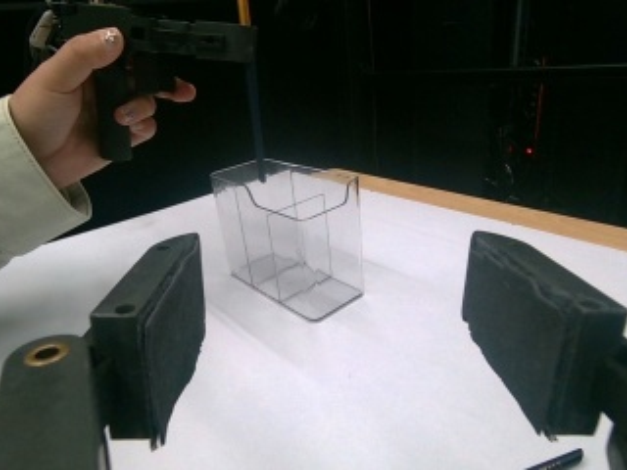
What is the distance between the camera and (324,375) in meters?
0.275

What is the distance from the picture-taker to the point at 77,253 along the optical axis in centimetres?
48.9

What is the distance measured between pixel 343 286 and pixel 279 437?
135 mm

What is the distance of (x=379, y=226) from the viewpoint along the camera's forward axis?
487mm

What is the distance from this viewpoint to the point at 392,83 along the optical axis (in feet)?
4.919

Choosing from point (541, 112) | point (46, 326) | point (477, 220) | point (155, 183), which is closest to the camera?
point (46, 326)

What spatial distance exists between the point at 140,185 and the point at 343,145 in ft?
2.715

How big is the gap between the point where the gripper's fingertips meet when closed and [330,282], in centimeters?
21.9

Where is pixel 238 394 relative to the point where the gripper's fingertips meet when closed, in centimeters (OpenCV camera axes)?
(-5.2, 9.4, 15.3)

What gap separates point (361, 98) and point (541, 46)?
823 mm

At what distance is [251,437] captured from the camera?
23.5 cm

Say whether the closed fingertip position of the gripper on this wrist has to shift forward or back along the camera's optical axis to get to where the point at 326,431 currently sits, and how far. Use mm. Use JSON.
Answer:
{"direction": "forward", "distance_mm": 122}

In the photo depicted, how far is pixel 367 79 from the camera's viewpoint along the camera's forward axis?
5.014 ft

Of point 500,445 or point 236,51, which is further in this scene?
point 236,51

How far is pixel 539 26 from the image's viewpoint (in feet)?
5.678

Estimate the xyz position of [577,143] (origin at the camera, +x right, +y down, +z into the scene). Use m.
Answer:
(1.026, -0.355, 1.690)

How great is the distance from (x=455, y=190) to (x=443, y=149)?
17.1 cm

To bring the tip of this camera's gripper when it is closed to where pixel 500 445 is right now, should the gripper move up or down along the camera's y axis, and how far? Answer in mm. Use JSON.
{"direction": "down", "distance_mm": 101}

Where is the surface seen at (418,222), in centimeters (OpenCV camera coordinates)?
(11.8, -1.4, 48.8)

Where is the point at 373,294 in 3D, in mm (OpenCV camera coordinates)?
(49, 50, 357)

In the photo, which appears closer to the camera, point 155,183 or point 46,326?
point 46,326

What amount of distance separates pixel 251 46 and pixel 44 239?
21.7 centimetres

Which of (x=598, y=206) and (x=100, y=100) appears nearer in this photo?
(x=100, y=100)

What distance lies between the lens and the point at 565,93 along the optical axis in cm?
172.7

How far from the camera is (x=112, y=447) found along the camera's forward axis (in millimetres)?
234

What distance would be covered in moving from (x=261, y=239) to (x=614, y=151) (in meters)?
1.652

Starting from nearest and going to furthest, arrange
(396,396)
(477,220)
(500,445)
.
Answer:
1. (500,445)
2. (396,396)
3. (477,220)
